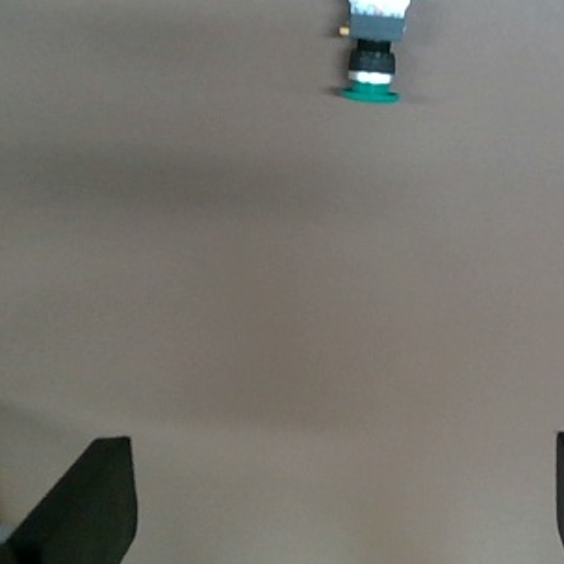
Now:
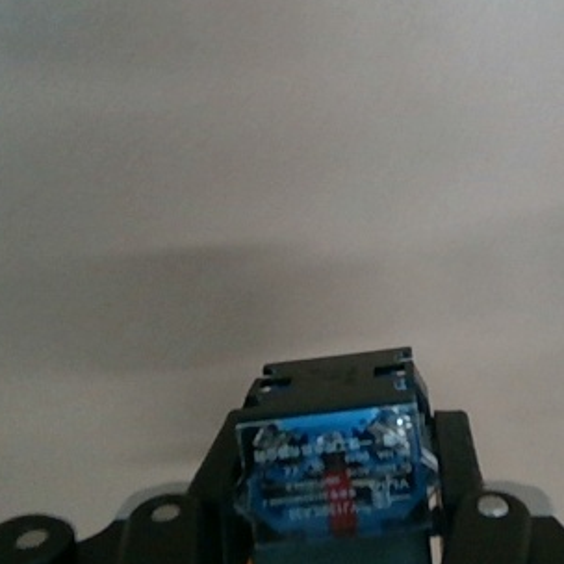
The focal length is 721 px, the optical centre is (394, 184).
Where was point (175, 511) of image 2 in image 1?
on the gripper
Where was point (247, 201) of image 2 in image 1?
[276, 33]
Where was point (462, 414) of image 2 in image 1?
on the gripper
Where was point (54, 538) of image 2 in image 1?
on the gripper
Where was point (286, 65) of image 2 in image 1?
out of view
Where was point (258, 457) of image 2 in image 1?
moved
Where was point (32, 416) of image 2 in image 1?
[141, 129]
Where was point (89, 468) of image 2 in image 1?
[163, 166]
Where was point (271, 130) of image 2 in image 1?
[294, 0]
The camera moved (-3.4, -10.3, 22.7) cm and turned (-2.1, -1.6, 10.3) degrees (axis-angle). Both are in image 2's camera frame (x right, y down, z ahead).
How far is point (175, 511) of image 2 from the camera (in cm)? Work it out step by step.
In image 1: it moves with the camera, so can't triangulate
Depth ~ 11.6 cm
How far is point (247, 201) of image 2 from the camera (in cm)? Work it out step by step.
In image 1: (276, 33)
Lens distortion: small
With the camera's turn undone = (276, 33) rotated by (2.1, 1.6, -10.3) degrees = (268, 28)
Shift in y = 28 - 201 = -173 px
Pixels from centre = 28 - 184 = -156 px
Depth = (focal length * move down - pixels from centre * move ahead) / shift = (721 * (-10.3) - (-156) * 22.7) / (-173) = (-7426.3 - (-3541.2)) / (-173) = -3885.1 / (-173) = 22.5 cm
